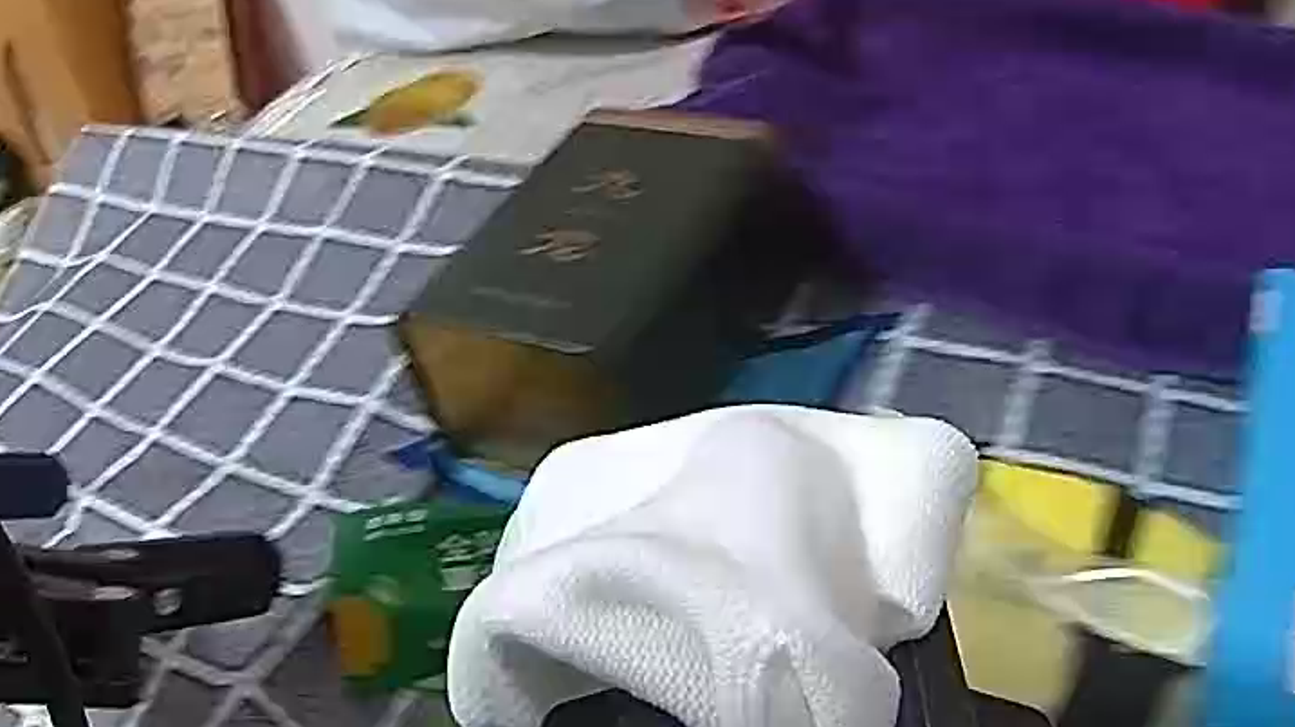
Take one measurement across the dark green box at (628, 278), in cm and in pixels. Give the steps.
Physical size ≈ 14.3 cm
Edge pixels: (464, 450), (770, 131)
Apparent size = √((770 − 464)² + (450 − 131)²) = 442 px
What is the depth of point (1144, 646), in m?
0.241
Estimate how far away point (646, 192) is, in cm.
34.3
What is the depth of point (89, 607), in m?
0.155
